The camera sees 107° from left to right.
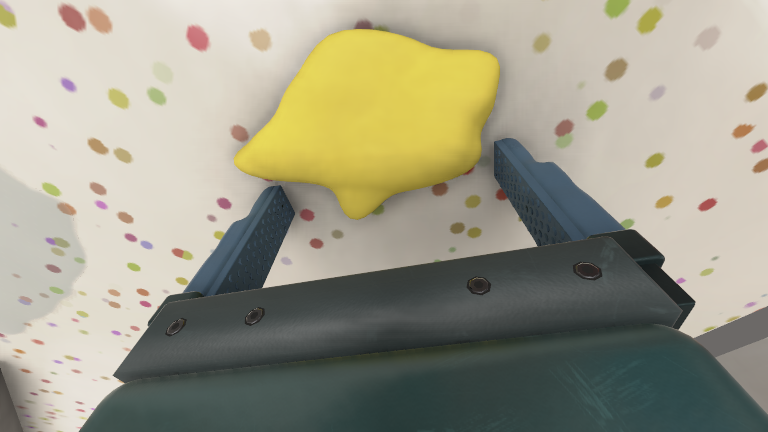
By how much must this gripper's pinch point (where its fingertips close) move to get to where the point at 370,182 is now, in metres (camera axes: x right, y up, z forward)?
(-0.007, -0.004, -0.028)

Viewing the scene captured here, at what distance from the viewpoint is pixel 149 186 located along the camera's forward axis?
0.155 metres

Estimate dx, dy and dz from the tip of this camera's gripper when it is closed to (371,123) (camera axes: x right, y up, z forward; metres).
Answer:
(-0.006, 0.018, -0.039)

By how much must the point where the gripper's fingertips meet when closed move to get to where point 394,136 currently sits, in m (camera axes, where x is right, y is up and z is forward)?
(0.003, 0.012, -0.041)

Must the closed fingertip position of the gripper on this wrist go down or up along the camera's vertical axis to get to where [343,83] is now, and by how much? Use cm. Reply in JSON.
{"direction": "up", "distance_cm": 3.1}

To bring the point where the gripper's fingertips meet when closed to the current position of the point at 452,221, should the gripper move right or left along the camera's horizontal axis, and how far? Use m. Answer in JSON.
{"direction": "right", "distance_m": 0.039}

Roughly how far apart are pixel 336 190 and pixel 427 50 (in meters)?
0.069

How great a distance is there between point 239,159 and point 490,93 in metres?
0.114

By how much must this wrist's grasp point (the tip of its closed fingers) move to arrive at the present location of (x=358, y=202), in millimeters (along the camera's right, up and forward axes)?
(-13, -13, -17)

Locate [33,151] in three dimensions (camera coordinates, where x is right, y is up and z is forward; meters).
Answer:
(-0.177, 0.033, 0.144)

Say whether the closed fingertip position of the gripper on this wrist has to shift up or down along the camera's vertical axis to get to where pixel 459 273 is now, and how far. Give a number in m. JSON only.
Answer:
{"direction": "down", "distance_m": 0.032}

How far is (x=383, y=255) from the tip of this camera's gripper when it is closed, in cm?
5.5

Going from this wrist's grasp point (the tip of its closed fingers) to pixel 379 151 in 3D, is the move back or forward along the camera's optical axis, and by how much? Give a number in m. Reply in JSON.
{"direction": "back", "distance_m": 0.038}

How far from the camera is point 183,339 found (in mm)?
65

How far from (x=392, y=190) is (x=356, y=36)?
6.1 cm

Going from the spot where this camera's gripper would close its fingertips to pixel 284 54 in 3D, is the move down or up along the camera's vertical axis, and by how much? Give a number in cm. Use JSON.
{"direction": "up", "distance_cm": 4.7}

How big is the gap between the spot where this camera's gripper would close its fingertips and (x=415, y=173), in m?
0.035

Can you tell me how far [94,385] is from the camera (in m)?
0.300

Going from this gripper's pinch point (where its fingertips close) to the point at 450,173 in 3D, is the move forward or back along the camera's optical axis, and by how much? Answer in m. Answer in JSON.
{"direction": "back", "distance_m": 0.028}

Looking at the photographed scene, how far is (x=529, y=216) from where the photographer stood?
0.107 meters
